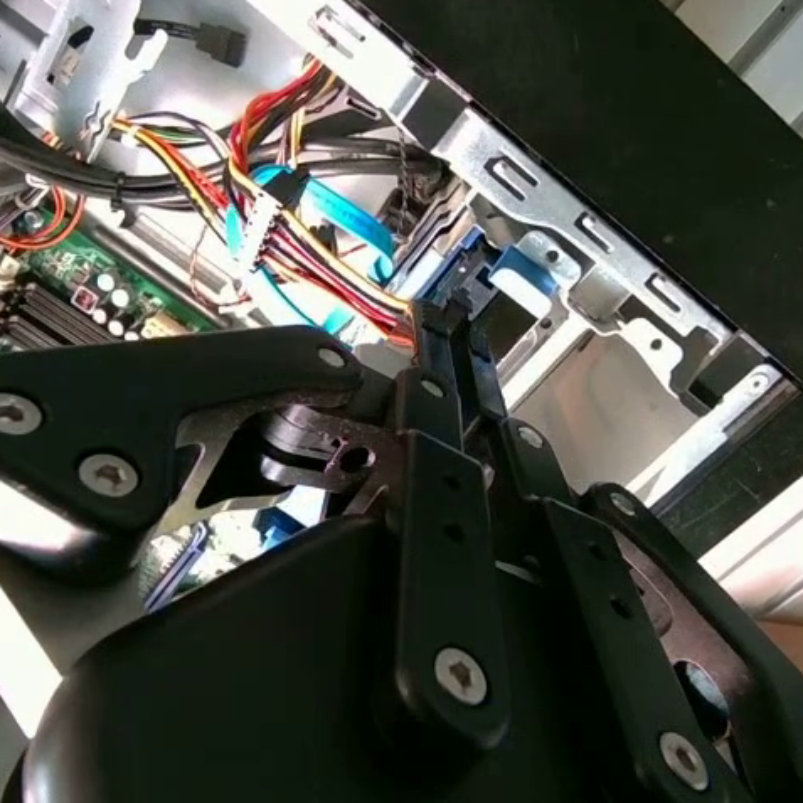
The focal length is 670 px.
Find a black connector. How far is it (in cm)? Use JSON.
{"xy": [223, 44], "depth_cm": 28.4}
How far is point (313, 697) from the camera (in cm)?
6.3
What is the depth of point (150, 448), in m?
0.08
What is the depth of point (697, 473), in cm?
16.9
